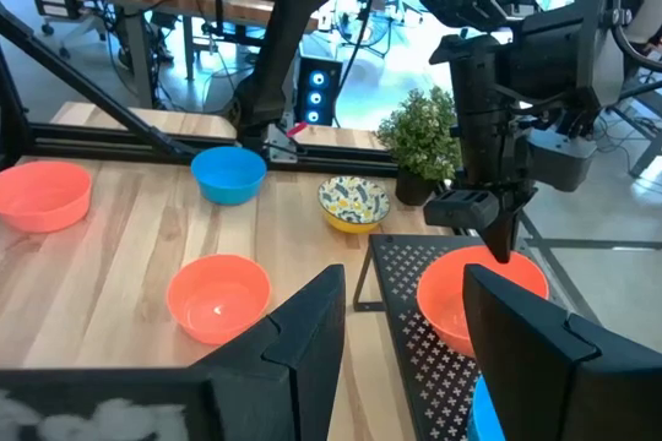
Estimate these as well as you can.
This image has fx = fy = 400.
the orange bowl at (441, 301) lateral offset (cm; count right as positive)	5.3
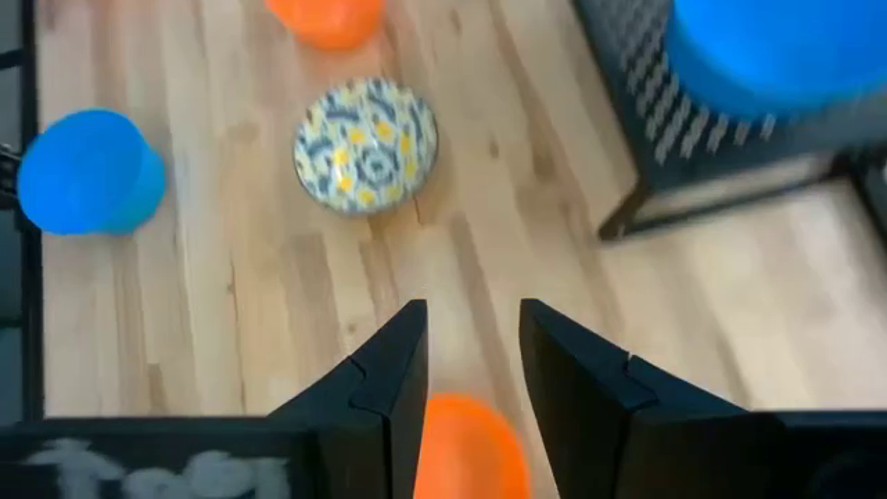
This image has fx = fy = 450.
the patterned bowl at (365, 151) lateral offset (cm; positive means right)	-8.1
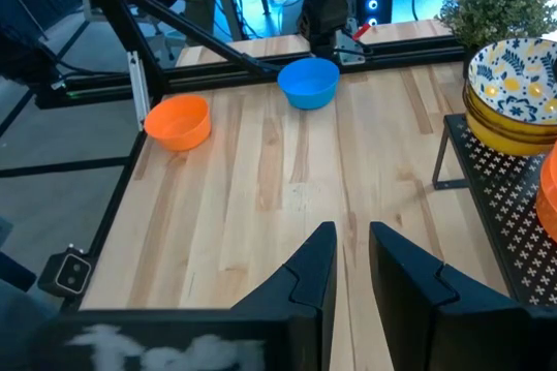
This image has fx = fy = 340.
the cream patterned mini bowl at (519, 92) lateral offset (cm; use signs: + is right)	19.7
